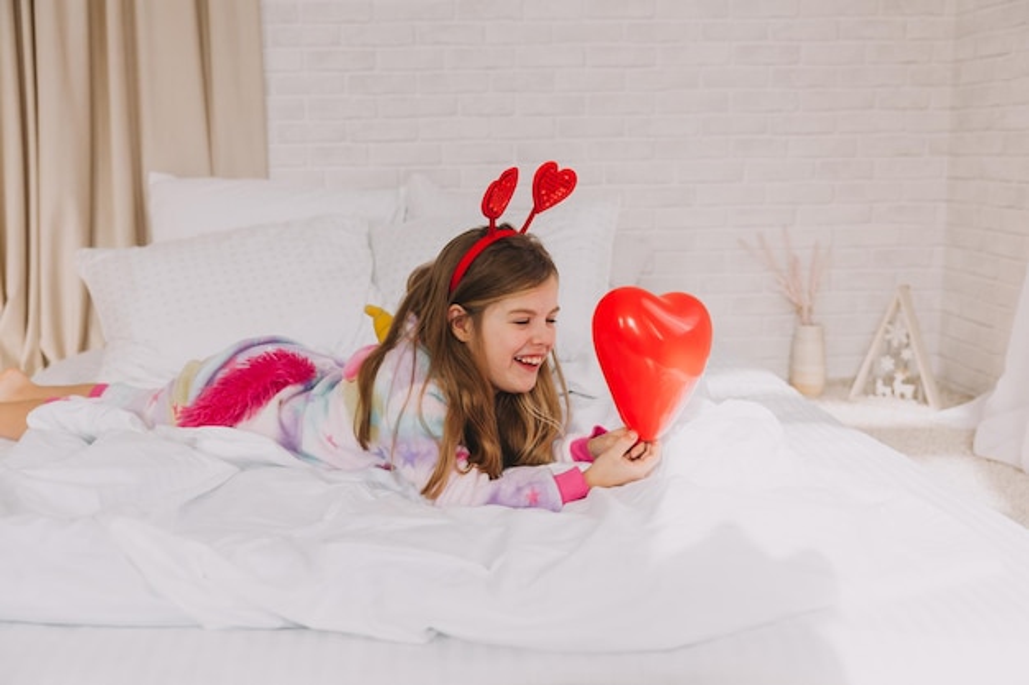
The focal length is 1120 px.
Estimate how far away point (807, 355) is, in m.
3.424
